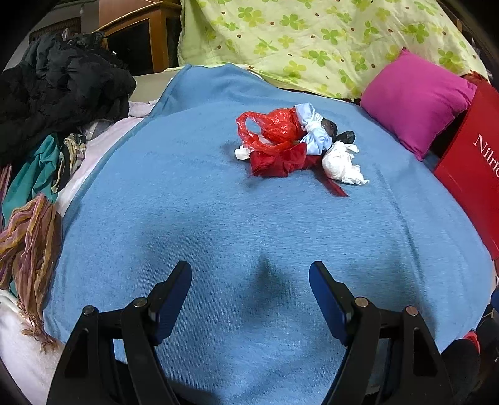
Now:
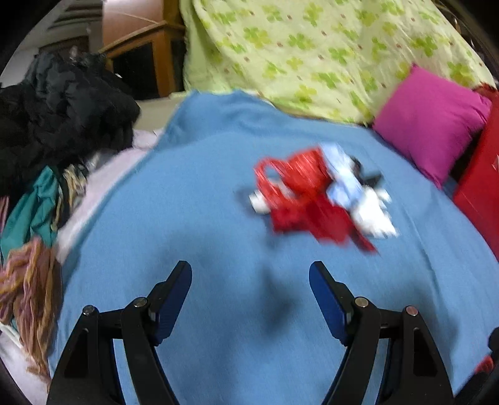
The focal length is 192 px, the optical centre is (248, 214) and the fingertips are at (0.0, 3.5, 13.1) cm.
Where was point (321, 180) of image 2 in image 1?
[294, 131]
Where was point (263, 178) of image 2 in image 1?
[243, 128]
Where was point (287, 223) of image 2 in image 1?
[263, 165]
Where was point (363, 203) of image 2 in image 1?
[332, 153]
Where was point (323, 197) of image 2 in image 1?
[296, 145]
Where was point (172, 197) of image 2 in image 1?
[165, 157]
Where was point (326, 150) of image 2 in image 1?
[300, 108]
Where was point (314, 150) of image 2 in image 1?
[290, 108]
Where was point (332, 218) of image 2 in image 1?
[305, 167]
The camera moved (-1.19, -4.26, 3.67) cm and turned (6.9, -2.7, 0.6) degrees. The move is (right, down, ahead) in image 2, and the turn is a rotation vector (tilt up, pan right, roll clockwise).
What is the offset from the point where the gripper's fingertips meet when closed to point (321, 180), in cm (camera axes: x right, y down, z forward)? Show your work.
Same point in image 1: (294, 131)
Lens distortion: too large to triangulate
Estimated depth ≈ 20.4 cm
Right of the camera ≈ 8.2 cm
Down from the camera ≈ -3.8 cm
From the fingertips = (right, down, depth) − fingertips = (8.2, -3.8, 20.4) − (0.0, 3.5, 13.1) = (8.2, -7.3, 7.3) cm
Would the fingertips close on that exact spot? no
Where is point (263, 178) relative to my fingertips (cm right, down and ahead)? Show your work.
Same point in image 1: (243, 128)
Lens distortion: too large to triangulate
Estimated depth ≈ 19.8 cm
Right of the camera = (x − centre x) × depth ÷ focal length = (263 − 248) × 19.8 ÷ 192 = 1.5 cm
Down from the camera = (y − centre y) × depth ÷ focal length = (178 − 214) × 19.8 ÷ 192 = -3.7 cm
From the fingertips = (right, down, depth) − fingertips = (1.5, -3.7, 19.8) − (0.0, 3.5, 13.1) = (1.5, -7.2, 6.7) cm
Would the fingertips close on that exact spot? no
